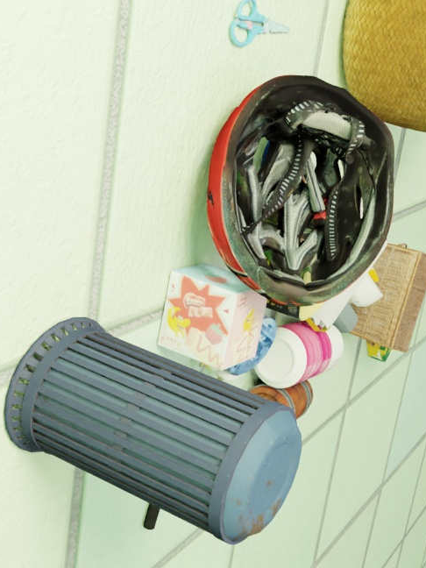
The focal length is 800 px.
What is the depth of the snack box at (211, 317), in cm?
94.2
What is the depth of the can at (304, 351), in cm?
121.9
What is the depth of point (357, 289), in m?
1.194
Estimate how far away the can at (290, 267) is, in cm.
106.7
